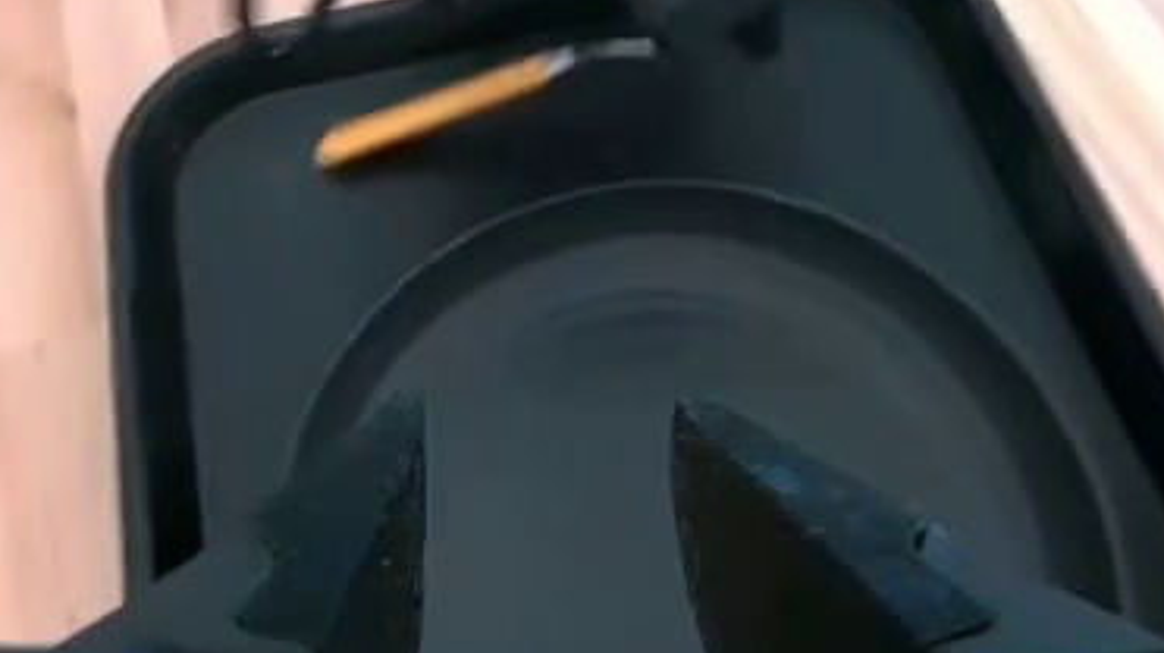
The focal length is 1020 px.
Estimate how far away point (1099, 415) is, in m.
0.35
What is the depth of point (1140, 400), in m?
0.34
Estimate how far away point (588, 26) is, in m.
0.43
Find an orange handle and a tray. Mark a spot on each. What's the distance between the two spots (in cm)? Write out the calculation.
Orange handle: at (421, 114), depth ≈ 41.0 cm
Tray: at (889, 127), depth ≈ 40.0 cm
Difference across the image ≈ 18.4 cm
Depth difference = 41.0 - 40.0 = 1.0 cm
Total distance = √(difference across the image² + depth difference²) = √(18.4² + 1.0²) = 18.4 cm
